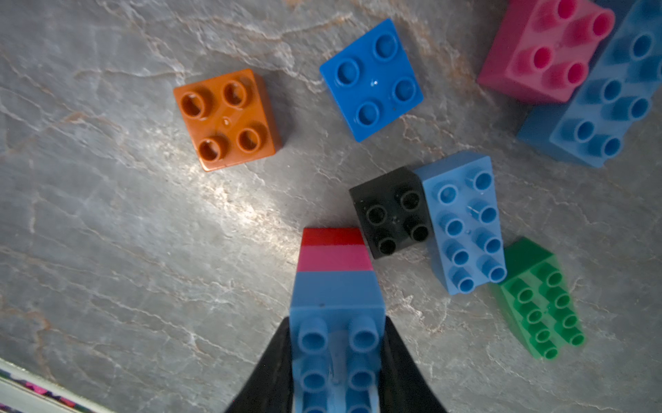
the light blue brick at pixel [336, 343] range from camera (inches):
2.9
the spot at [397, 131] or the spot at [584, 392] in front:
spot at [397, 131]
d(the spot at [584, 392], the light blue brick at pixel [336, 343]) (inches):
9.8
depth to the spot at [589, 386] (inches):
7.2
